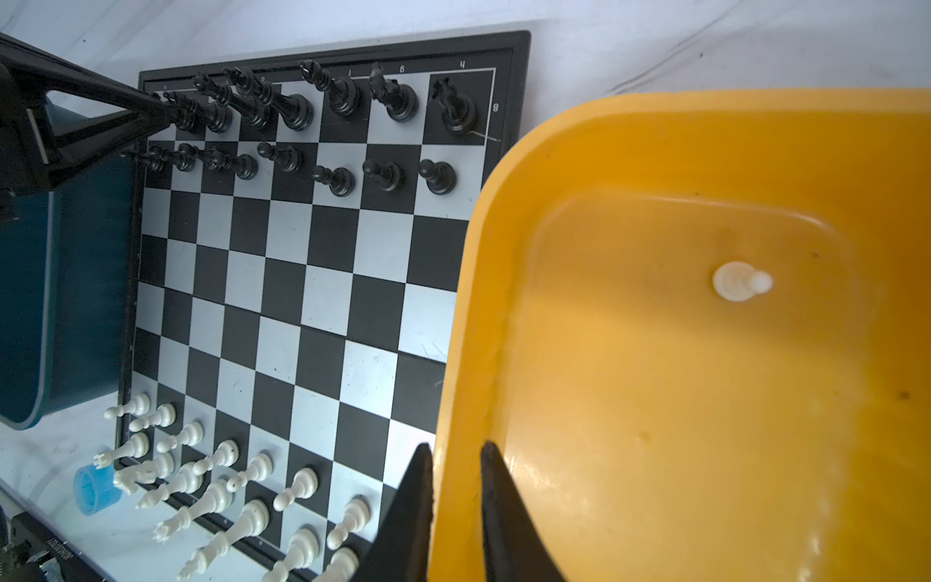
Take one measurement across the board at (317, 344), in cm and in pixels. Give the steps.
True span ≈ 27.4 cm
Edge pixels: (306, 524), (335, 51)
Span in pixels = √((335 - 306)² + (524 - 51)²) = 474 px
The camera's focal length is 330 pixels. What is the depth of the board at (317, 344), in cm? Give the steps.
Depth = focal length · true span / span in pixels = 330 · 27.4 / 474 = 19.1 cm
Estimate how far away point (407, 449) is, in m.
0.180
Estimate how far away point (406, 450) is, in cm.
18.1
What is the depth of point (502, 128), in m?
0.161
